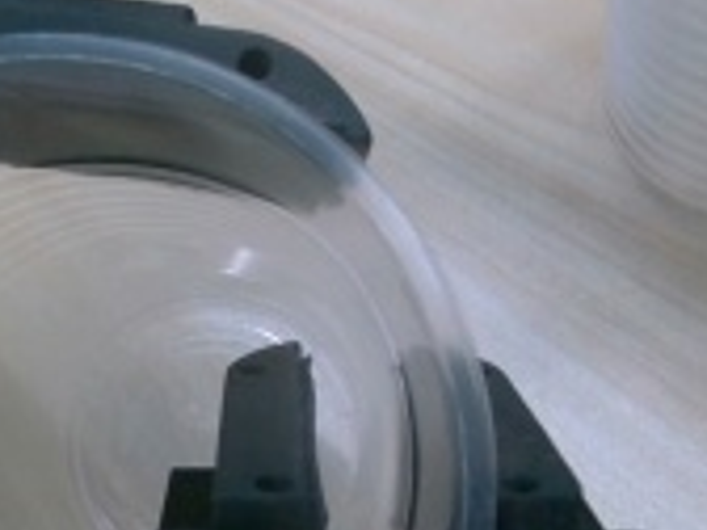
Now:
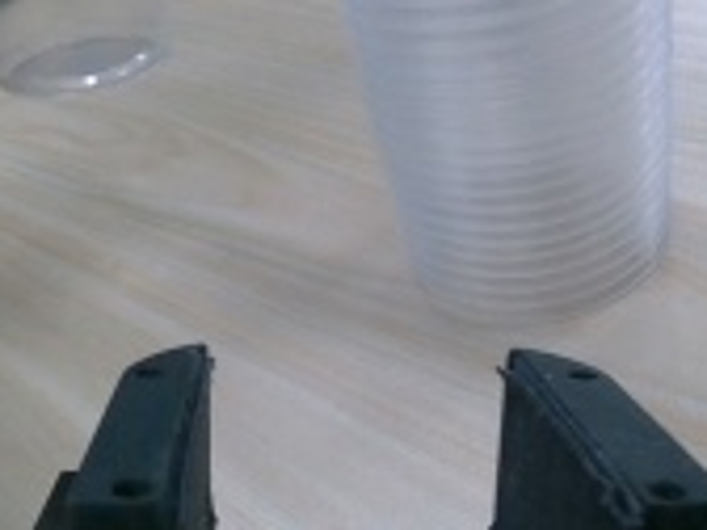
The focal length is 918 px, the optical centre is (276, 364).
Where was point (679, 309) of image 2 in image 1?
out of view
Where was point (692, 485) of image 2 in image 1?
on the gripper
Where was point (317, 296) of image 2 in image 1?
[481, 139]
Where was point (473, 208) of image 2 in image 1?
out of view
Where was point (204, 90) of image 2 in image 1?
out of view
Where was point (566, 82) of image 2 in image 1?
out of view
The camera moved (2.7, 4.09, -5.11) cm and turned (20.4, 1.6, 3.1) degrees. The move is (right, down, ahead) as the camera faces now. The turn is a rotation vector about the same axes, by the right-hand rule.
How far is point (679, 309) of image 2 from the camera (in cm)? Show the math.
Same point in image 1: out of view, so can't triangulate
Estimated depth ≈ 21.7 cm
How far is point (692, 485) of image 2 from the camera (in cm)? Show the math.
Same point in image 1: it moves with the camera, so can't triangulate
Estimated depth ≈ 7.5 cm
